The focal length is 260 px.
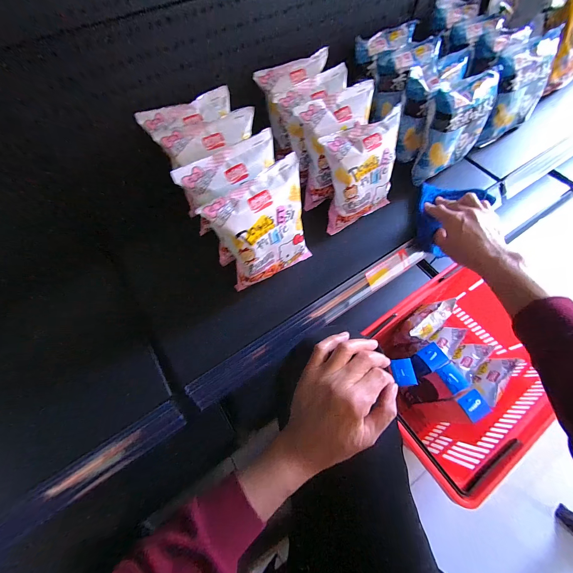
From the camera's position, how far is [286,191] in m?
0.333

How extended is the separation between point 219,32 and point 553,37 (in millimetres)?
595

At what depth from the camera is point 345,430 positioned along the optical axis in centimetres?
26.1

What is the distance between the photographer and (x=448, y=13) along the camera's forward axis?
0.508 metres

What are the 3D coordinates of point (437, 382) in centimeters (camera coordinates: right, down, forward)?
(32.9, 20.9, 56.3)

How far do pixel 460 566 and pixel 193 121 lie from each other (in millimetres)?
1015

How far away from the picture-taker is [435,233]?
46.0cm

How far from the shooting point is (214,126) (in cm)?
37.2

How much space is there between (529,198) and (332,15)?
1.067 metres

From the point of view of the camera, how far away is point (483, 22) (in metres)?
0.506

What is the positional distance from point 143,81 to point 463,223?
511 millimetres

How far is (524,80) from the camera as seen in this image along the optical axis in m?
0.472

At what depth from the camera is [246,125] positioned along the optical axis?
1.256ft

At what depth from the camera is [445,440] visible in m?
0.596

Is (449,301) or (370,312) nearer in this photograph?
(449,301)

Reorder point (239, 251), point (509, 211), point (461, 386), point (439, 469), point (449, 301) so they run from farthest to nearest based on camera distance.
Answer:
point (509, 211)
point (449, 301)
point (461, 386)
point (439, 469)
point (239, 251)

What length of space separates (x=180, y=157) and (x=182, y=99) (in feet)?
0.375

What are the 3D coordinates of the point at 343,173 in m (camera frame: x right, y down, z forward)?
(0.084, -0.166, 0.381)

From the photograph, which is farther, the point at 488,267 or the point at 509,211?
the point at 509,211

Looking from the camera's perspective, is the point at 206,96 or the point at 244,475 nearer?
the point at 244,475

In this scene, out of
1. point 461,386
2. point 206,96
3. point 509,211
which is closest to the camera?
point 206,96

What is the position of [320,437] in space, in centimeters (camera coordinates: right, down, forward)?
(3.5, 15.6, 26.7)

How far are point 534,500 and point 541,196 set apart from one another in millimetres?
997
